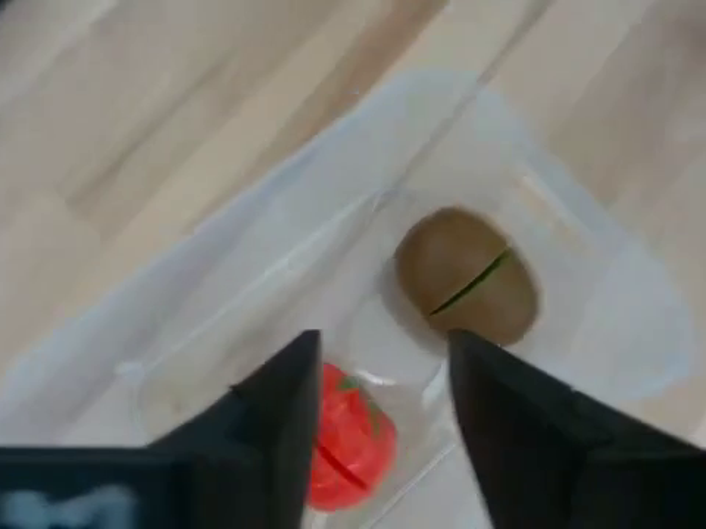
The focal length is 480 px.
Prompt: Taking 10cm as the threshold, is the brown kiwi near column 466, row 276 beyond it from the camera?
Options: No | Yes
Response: Yes

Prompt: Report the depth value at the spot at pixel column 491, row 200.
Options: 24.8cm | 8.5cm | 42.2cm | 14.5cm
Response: 24.8cm

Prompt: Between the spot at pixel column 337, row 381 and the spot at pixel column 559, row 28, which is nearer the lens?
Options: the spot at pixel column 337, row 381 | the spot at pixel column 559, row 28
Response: the spot at pixel column 337, row 381

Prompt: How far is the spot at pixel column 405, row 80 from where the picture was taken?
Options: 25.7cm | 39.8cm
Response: 25.7cm

